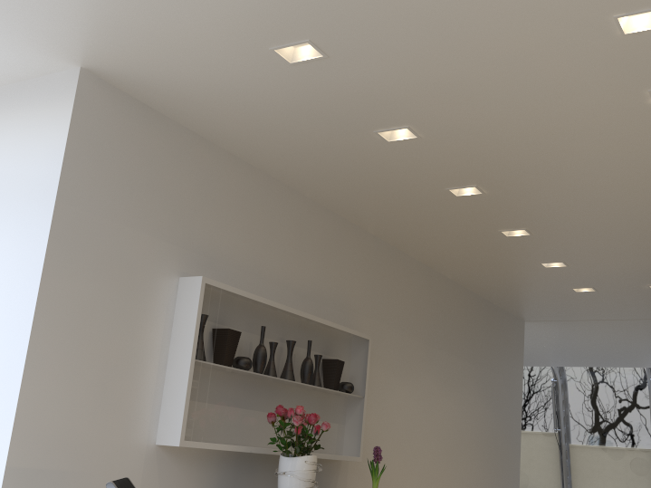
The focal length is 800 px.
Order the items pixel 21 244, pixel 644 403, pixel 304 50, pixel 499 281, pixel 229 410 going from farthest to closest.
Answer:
pixel 644 403, pixel 499 281, pixel 229 410, pixel 21 244, pixel 304 50

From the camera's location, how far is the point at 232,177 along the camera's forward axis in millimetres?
5036

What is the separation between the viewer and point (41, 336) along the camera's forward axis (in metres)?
3.79

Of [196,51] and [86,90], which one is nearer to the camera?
[196,51]

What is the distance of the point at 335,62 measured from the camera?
12.4ft

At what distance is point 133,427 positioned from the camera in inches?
166

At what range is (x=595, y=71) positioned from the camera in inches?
141

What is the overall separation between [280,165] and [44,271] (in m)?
1.78

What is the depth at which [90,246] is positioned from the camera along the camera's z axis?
160 inches

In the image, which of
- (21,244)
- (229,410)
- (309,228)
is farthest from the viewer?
(309,228)

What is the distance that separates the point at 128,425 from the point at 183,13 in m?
2.09

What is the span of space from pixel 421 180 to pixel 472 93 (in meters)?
1.29

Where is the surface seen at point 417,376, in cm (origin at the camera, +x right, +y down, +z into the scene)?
(81, 116, 700)

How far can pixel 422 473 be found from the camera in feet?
22.8

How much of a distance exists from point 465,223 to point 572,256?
1.19 meters

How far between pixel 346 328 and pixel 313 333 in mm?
419

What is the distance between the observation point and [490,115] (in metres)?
4.13

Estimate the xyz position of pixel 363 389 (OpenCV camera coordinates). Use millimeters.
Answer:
(280, 1071, 5874)

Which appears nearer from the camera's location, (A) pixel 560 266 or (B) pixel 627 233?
(B) pixel 627 233

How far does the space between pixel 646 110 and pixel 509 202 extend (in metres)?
1.59

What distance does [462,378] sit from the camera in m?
7.81

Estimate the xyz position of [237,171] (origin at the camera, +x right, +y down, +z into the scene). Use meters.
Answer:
(-0.55, -0.45, 5.08)

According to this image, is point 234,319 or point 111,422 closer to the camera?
point 111,422
